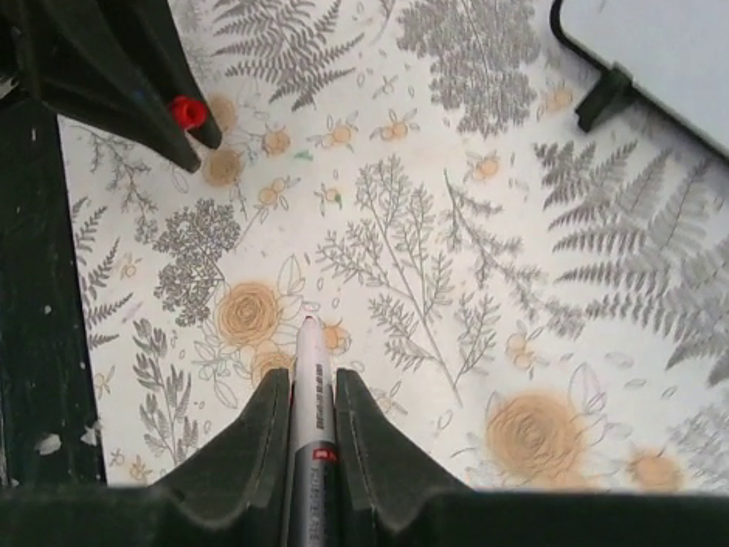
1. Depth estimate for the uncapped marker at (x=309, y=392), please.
Around 13 centimeters
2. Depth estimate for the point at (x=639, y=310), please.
Around 31 centimeters
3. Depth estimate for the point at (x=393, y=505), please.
Around 7 centimeters
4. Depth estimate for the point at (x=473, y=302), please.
Around 33 centimeters
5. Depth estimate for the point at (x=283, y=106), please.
Around 41 centimeters
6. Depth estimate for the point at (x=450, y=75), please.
Around 39 centimeters
